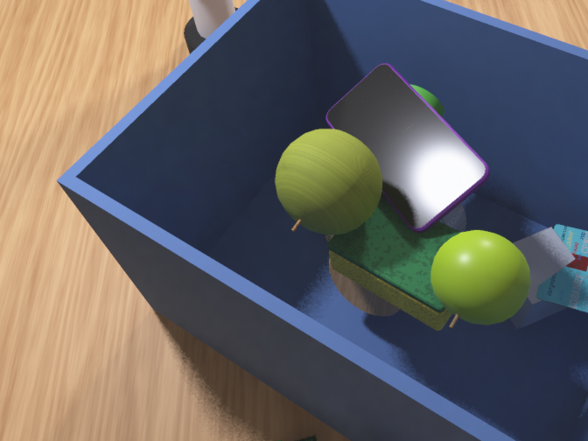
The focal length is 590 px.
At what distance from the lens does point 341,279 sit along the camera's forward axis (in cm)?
52.7

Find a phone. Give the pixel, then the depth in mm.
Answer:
[409,148], 467 mm

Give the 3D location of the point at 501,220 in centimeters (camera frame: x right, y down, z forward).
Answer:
(21.9, 0.0, 61.1)

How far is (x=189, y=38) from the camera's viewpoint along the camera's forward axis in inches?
29.99

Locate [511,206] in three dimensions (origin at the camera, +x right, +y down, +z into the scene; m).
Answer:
(0.230, -0.014, 0.612)

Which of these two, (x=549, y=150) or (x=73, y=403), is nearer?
(x=549, y=150)

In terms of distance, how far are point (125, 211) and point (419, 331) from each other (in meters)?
0.303

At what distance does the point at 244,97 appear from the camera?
54.9cm

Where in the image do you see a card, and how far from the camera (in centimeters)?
(581,272), 50.7 centimeters

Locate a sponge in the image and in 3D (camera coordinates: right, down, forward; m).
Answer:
[394,262], at (0.075, 0.031, 0.435)

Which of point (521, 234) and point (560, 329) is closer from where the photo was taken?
point (560, 329)

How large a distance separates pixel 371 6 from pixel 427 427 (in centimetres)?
36.0

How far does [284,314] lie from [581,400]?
1.058 feet

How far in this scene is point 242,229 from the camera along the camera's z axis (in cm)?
63.8

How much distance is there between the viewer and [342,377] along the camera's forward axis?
1.198ft

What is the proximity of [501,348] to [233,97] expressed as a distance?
339 mm

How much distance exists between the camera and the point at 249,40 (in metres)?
0.515

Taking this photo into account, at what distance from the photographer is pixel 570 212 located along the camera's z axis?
563 mm

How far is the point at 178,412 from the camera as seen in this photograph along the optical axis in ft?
1.781
